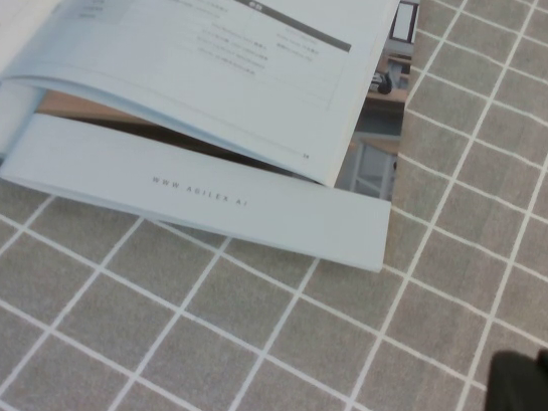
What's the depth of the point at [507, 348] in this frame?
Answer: ~0.318 m
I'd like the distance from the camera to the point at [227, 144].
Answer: ~0.351 m
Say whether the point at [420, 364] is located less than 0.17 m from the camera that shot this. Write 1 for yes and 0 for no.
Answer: 0
